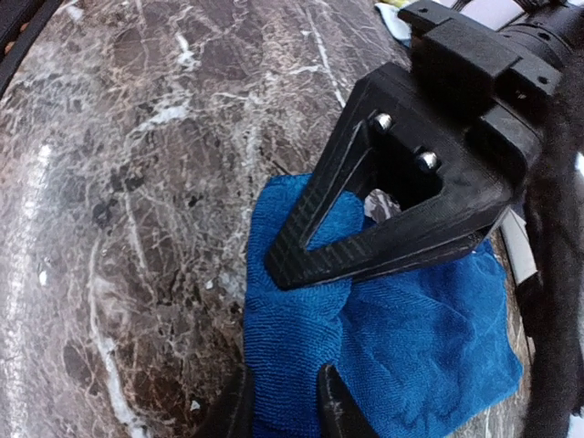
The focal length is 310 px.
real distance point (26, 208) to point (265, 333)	97 mm.
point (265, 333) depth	93 mm.
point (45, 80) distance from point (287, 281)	138 mm.
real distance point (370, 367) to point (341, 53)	238 mm.
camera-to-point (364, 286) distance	137 mm.
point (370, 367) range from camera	119 mm.
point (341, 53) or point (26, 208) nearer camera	Point (26, 208).
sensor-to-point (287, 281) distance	99 mm.
